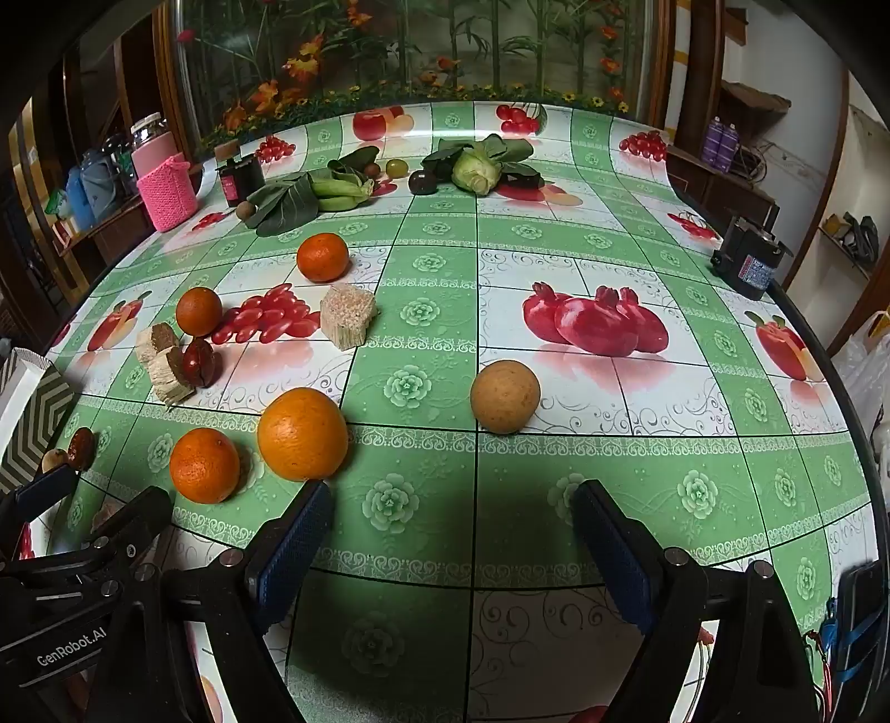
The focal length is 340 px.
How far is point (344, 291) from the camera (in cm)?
15.9
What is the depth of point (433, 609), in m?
0.09
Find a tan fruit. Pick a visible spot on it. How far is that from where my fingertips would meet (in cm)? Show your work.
Where the fingertips would meet: pixel (450, 490), depth ≈ 12.9 cm
Tan fruit: pixel (505, 395), depth ≈ 12.0 cm
Forward = object depth − fingertip depth = 12.0 − 12.9 = -0.9 cm
Right of the fingertips ≈ 1.9 cm
Down from the fingertips ≈ -3.6 cm
Distance = √(forward² + right² + down²) = √((-0.9)² + 1.9² + (-3.6)²) = 4.2 cm
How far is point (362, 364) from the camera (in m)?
0.16
